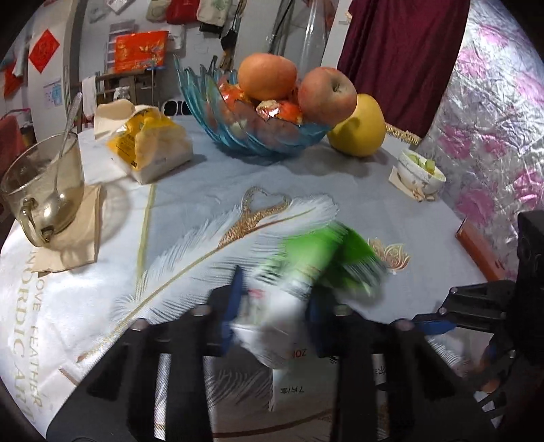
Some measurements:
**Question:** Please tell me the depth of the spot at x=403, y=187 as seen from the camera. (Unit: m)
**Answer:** 0.340

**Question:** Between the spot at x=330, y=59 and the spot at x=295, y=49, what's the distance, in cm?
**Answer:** 121.1

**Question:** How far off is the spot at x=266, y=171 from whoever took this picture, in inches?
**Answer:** 10.6

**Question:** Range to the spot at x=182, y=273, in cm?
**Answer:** 14.4

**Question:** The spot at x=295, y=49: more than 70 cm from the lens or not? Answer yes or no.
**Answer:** Yes.

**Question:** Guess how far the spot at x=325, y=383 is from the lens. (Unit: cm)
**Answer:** 10.2

